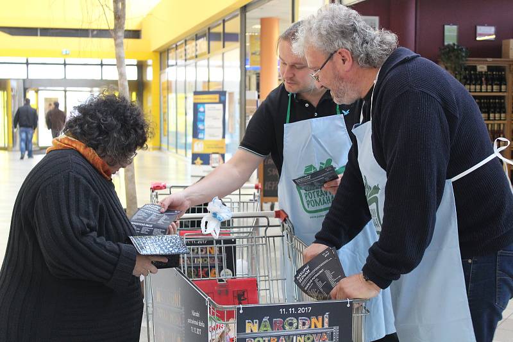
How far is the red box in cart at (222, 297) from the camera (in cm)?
259.8
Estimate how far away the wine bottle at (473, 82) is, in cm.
999.2
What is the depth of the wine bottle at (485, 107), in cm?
1025.0
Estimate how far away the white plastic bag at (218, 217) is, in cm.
250.4
